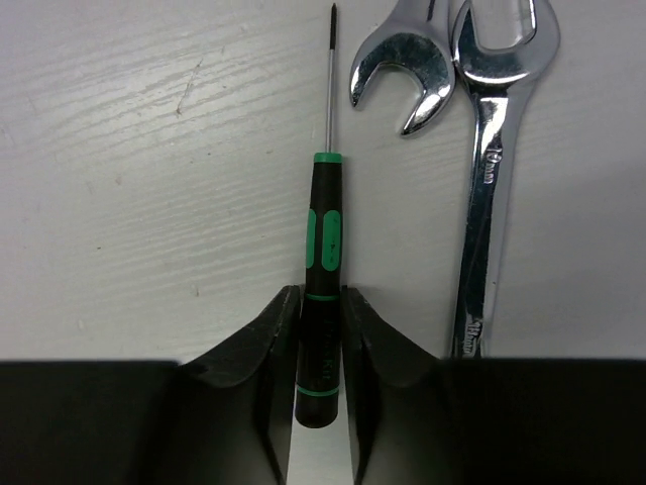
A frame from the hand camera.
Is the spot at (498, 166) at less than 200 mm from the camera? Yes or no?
Yes.

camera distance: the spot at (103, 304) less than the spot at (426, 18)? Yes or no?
No.

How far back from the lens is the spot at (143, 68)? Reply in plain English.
Around 140 mm.

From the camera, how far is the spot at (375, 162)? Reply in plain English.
About 138 mm.

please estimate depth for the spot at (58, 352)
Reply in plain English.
Close to 165 mm.

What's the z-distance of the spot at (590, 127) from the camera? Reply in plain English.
It's roughly 128 mm from the lens.

